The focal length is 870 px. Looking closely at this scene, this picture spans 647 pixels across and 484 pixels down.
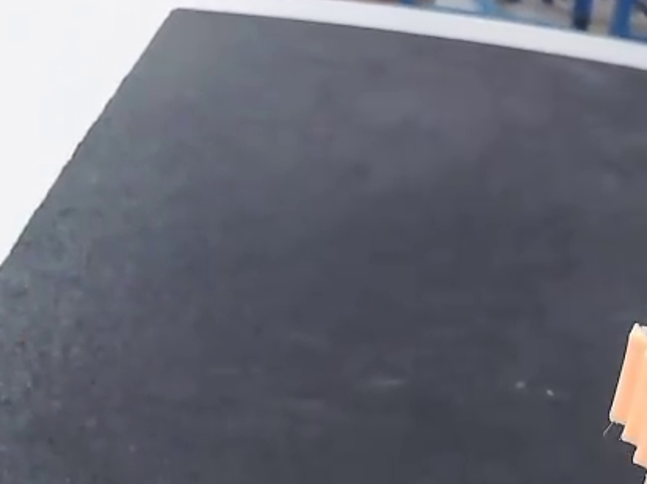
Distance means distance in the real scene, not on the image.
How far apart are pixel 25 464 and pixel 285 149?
14.15 inches

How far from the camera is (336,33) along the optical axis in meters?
0.918

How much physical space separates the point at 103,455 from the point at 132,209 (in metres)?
0.219

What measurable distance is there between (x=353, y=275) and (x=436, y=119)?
0.270m

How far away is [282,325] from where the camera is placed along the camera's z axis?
45.4cm

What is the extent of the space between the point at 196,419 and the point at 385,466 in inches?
3.47

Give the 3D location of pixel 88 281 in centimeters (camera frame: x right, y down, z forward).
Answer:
(-13.1, 2.3, 46.8)

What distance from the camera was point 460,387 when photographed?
0.424 m

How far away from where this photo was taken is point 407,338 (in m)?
0.455

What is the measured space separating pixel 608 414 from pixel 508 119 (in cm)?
39.1

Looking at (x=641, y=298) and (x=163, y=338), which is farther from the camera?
(x=641, y=298)

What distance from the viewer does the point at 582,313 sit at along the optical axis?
0.490 meters

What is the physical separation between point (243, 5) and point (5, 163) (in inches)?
18.44

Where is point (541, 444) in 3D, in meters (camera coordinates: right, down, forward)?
(0.104, 0.097, 0.390)

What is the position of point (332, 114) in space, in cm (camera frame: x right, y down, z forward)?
(0.7, -10.5, 71.1)

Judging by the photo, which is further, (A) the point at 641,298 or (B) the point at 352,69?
(B) the point at 352,69

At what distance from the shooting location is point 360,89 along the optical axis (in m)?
0.771

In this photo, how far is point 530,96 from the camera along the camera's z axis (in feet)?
2.670

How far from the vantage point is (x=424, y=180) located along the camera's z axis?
624 millimetres

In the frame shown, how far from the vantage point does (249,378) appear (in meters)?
0.414

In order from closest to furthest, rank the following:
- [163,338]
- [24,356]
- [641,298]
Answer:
[24,356], [163,338], [641,298]

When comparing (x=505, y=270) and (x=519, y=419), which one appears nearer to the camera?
(x=519, y=419)

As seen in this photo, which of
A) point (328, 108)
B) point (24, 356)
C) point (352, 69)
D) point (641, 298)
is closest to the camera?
point (24, 356)
